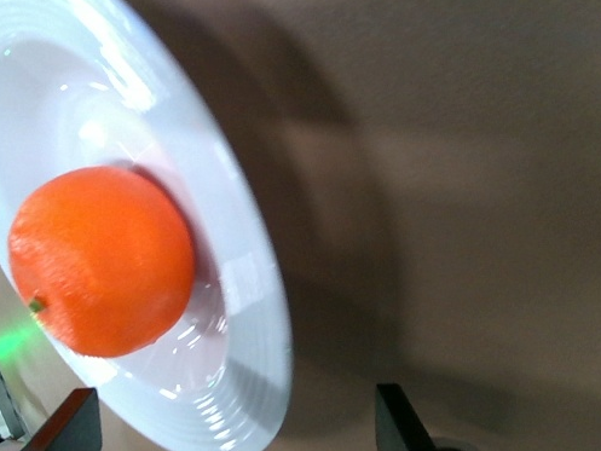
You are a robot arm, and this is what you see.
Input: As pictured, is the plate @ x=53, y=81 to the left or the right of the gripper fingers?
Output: left
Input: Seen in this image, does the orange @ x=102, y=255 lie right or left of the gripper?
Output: left
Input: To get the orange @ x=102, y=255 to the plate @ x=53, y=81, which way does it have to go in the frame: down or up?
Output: up
